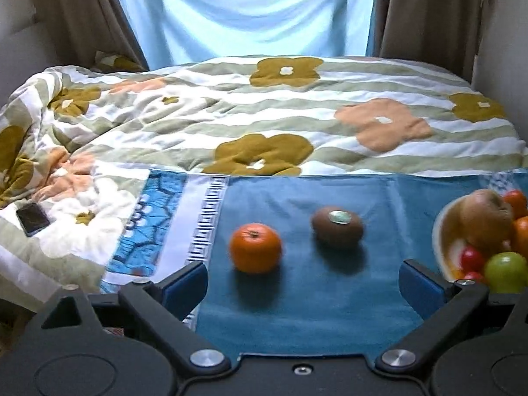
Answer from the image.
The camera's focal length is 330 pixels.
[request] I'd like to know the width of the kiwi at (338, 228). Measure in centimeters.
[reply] around 6.2 centimeters
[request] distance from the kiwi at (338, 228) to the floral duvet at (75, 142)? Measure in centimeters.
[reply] around 97.7 centimeters
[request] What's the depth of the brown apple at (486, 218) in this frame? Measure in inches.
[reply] around 12.9 inches
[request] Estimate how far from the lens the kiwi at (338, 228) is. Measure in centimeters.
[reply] around 36.0 centimeters
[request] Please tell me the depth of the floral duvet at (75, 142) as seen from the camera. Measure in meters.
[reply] around 0.881 meters
